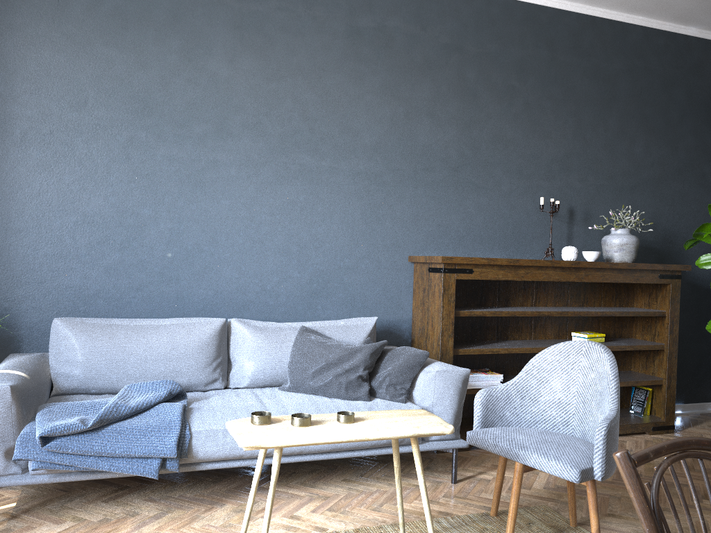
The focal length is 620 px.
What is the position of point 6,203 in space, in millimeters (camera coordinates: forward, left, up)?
(3213, 1821, 379)

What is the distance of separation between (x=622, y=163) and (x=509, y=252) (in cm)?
118

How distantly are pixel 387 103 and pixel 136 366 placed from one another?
7.18 ft

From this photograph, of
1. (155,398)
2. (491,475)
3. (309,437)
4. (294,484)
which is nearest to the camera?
(309,437)

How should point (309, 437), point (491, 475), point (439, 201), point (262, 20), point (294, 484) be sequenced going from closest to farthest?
point (309, 437) → point (294, 484) → point (491, 475) → point (262, 20) → point (439, 201)

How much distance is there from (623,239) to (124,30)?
11.0 feet

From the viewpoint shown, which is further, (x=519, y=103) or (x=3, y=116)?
(x=519, y=103)

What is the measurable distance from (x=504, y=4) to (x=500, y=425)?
2.92 metres

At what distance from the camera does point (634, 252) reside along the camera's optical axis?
4.18 meters

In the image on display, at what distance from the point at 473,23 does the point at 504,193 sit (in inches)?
45.1

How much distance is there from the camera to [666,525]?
3.49 ft

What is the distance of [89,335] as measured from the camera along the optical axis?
9.97 feet

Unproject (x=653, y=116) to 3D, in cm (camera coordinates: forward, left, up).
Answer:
(465, -225, 121)

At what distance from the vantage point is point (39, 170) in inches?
128

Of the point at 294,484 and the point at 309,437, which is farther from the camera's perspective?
the point at 294,484

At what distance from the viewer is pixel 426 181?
13.2 feet

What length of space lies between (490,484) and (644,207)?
2.64 m

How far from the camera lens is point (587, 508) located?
289cm

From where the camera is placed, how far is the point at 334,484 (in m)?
3.09

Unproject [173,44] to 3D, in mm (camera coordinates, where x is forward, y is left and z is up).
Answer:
(3466, 1026, 1308)

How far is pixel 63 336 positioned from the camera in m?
3.02

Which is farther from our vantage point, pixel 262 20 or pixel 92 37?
pixel 262 20

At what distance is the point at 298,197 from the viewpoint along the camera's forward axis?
3.74m
